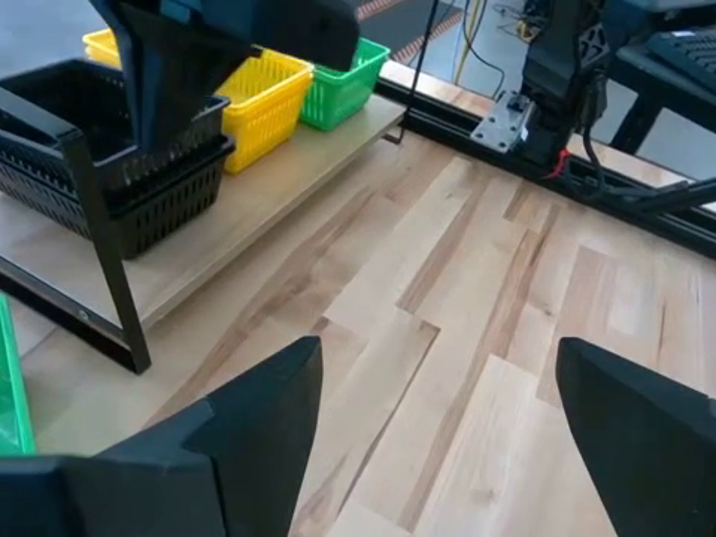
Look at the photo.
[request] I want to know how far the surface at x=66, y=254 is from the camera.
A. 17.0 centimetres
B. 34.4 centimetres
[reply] B
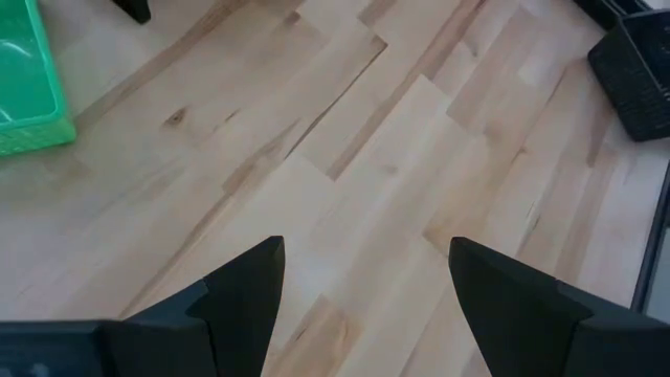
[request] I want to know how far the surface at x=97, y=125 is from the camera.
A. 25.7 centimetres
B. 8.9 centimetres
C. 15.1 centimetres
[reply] A
